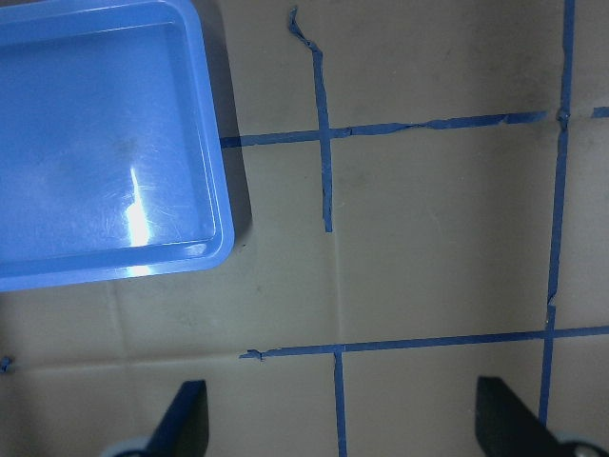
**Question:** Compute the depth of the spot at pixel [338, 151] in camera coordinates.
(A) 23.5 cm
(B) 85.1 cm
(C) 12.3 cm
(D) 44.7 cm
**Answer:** D

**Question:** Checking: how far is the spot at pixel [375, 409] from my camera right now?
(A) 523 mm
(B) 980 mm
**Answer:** A

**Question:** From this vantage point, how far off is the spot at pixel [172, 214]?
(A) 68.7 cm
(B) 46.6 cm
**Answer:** B

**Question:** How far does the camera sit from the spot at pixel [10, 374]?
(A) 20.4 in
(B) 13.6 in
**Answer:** A

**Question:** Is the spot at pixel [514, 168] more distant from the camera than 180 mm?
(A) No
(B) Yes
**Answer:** B

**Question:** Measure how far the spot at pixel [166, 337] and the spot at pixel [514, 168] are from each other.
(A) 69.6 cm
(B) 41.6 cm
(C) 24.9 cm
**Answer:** B

